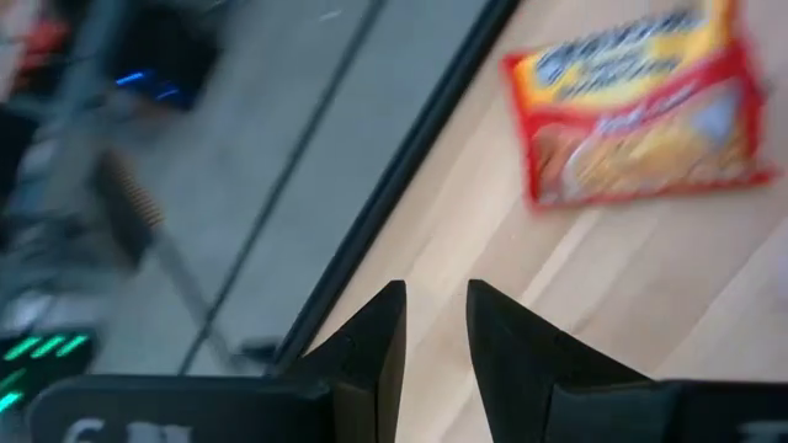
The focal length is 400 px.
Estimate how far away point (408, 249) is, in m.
0.371
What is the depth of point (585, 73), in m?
0.257
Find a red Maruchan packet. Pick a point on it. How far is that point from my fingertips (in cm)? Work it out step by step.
Where the fingertips would meet: pixel (434, 295), depth ≈ 11.0 cm
Red Maruchan packet: pixel (638, 96), depth ≈ 24.0 cm
Ahead = object depth - fingertip depth = 24.0 - 11.0 = 13.0 cm
Right of the fingertips ≈ 13.6 cm
Down from the fingertips ≈ -9.7 cm
Total distance = √(ahead² + right² + down²) = √(13.0² + 13.6² + (-9.7)²) = 21.2 cm
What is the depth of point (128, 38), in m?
2.295
